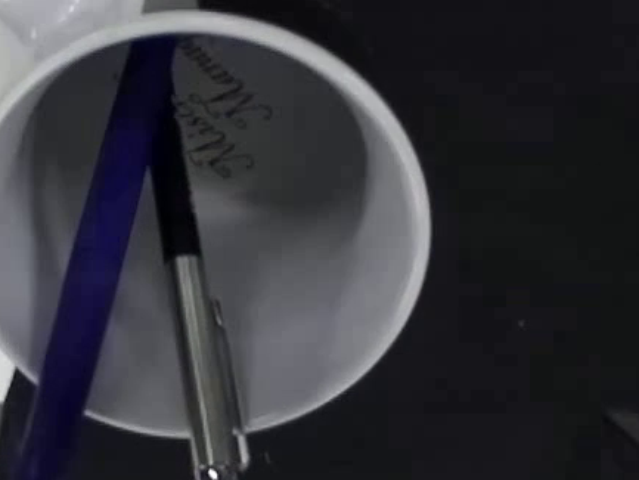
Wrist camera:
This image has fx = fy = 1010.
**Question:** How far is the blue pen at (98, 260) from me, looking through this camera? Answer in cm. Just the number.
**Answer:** 20.4

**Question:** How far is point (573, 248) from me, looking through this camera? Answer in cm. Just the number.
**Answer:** 30.9

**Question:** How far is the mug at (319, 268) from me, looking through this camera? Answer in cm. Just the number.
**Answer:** 23.7

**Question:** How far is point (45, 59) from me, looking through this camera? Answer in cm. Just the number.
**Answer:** 16.9

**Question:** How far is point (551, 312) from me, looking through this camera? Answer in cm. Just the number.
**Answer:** 31.9

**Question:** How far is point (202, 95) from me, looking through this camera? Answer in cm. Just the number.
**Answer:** 27.0

